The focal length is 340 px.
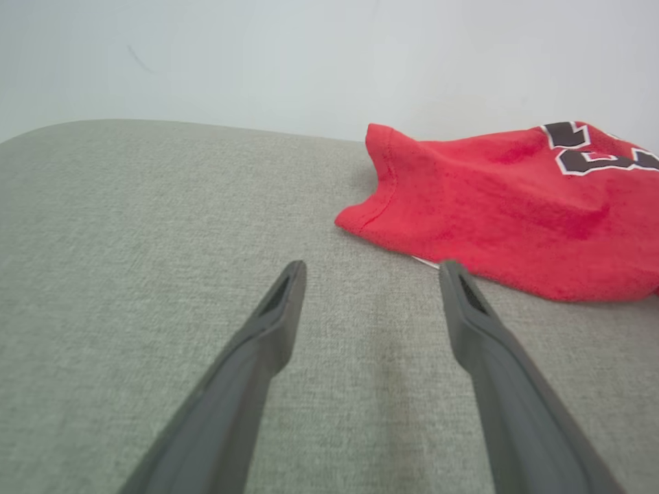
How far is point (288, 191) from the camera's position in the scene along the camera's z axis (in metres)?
0.234

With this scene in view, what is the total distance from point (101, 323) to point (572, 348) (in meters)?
0.213

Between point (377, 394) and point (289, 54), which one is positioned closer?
point (377, 394)

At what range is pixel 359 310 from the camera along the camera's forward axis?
0.524 feet

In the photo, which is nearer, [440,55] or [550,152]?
[550,152]

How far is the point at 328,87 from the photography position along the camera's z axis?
456 mm

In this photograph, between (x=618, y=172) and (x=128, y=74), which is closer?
(x=618, y=172)

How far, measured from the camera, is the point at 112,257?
0.180 m

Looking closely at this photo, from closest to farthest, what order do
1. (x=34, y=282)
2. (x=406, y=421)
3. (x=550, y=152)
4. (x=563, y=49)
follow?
(x=406, y=421) → (x=34, y=282) → (x=550, y=152) → (x=563, y=49)

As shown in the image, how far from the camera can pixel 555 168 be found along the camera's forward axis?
20.8 centimetres

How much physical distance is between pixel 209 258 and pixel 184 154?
0.429 feet

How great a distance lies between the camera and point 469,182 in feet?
0.609

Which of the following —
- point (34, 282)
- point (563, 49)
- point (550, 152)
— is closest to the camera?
point (34, 282)

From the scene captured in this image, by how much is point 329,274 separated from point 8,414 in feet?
0.437

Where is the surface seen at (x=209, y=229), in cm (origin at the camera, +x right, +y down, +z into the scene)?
(-6.9, -1.0, 19.9)

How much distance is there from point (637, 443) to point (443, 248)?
0.118 metres

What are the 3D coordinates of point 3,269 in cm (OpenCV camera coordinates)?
(-16.0, 1.1, 17.3)

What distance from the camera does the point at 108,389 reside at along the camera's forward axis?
0.132 meters

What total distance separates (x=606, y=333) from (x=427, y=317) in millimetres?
95

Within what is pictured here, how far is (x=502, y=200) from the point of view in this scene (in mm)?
181

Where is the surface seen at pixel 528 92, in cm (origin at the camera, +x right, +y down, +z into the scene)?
(28.2, -22.0, 44.1)

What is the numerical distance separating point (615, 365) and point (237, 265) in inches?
7.51

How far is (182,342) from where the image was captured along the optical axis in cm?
14.6
